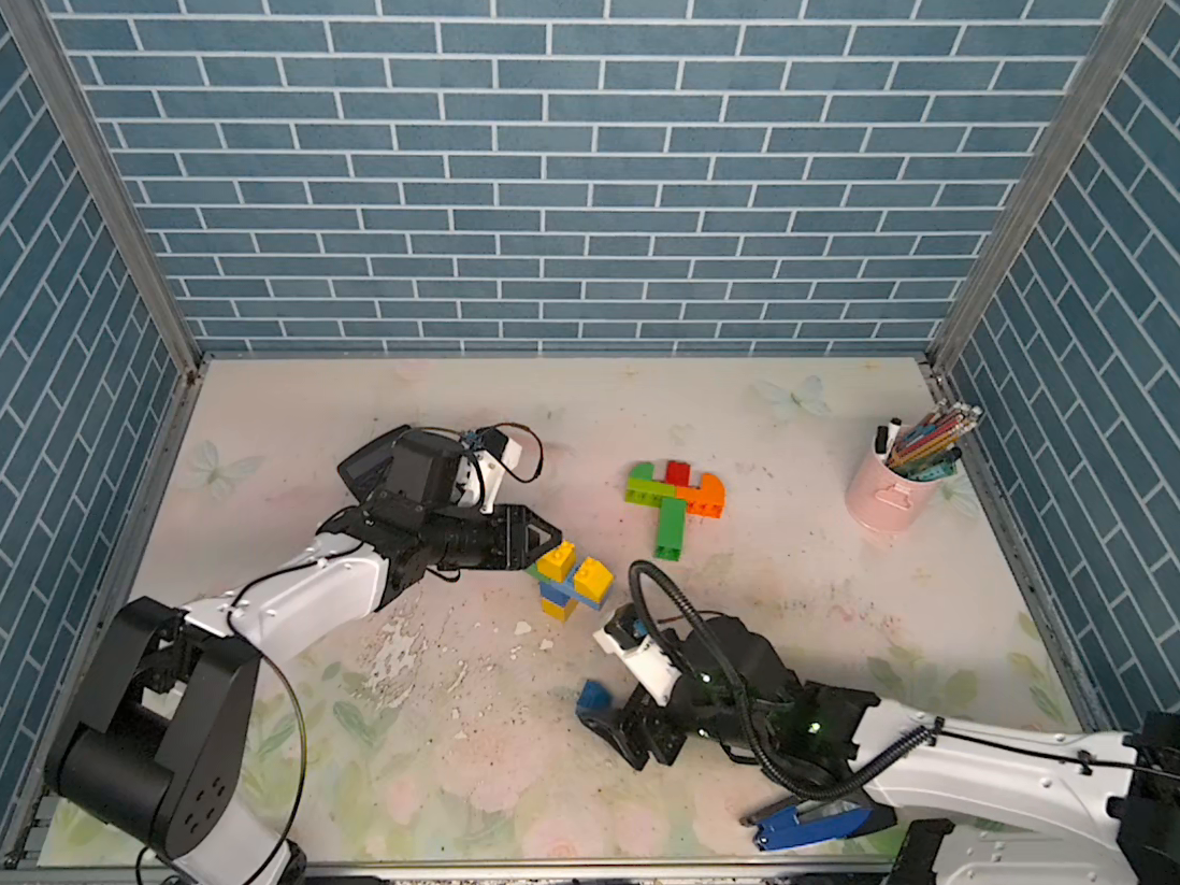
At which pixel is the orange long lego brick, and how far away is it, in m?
(708, 500), 1.043 m
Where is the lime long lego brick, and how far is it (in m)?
(645, 493), 1.059 m
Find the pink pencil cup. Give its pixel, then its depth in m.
(887, 500), 0.983 m
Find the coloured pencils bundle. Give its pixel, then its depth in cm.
(924, 450), 97.0 cm
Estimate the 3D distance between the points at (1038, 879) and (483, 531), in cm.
51.5
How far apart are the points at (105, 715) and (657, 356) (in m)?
0.952
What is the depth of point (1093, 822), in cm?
46.2
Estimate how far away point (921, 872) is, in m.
0.654
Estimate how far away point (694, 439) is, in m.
1.144
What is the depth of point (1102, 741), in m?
0.490
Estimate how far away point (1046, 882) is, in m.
0.551
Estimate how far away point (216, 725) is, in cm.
45.0
